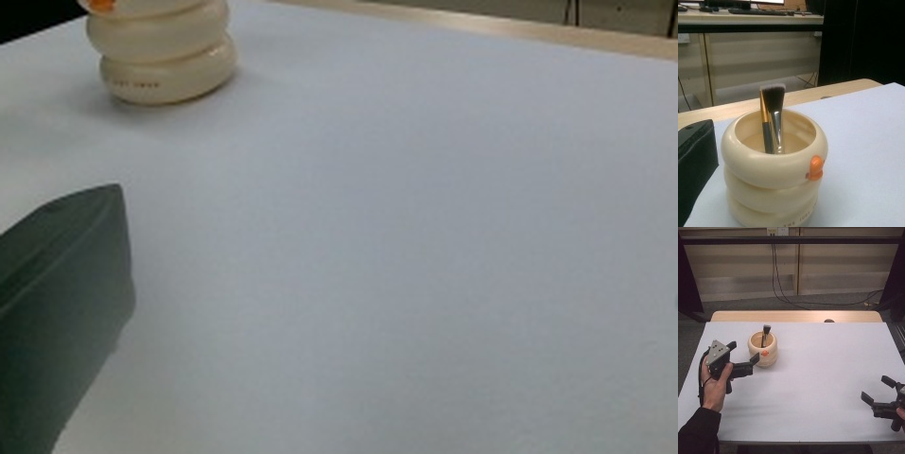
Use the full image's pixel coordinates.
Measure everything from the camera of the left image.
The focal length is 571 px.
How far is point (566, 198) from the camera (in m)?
0.281
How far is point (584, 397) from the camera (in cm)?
18.7
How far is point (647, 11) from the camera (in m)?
1.391
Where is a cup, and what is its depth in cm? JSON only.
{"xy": [155, 22], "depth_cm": 37.8}
